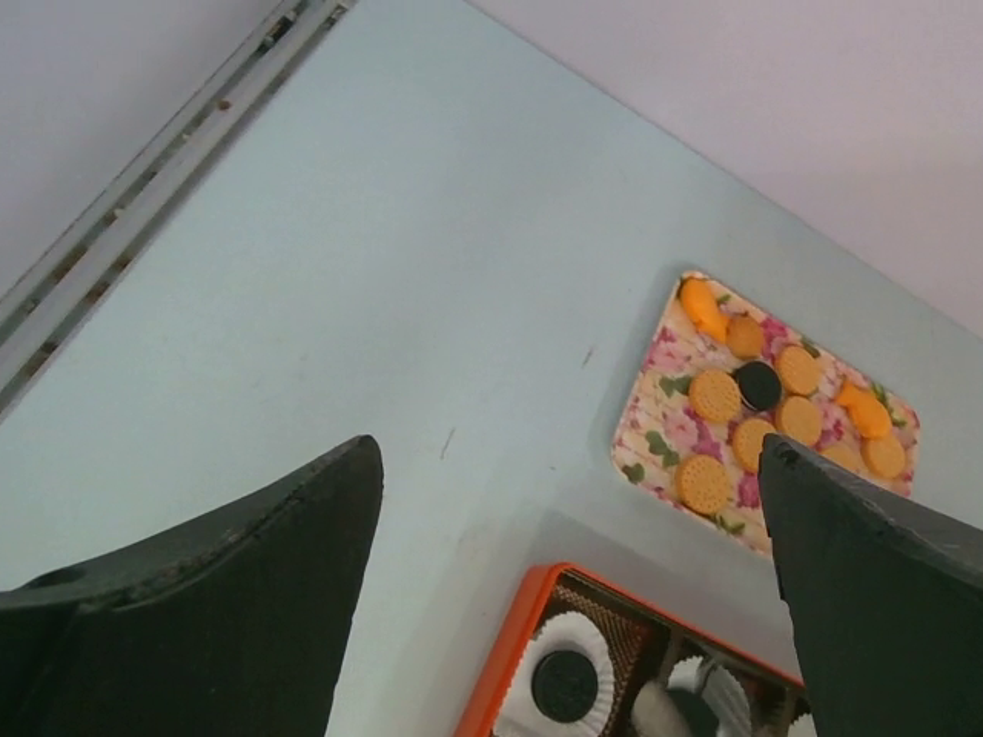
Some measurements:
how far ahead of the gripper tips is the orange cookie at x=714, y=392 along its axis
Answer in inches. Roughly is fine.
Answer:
11 inches.
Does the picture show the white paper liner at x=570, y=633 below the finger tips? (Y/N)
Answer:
Y.
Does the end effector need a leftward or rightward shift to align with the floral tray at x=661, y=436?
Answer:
Right.
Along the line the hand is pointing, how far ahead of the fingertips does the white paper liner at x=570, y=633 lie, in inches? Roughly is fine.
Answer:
3 inches.
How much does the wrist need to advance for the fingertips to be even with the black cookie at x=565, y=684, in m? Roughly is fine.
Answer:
0.04 meters.
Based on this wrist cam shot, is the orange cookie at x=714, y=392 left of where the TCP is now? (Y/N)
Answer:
N.
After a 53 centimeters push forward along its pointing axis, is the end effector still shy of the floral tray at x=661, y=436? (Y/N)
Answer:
N.
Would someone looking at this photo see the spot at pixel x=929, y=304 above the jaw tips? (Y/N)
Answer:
Y.
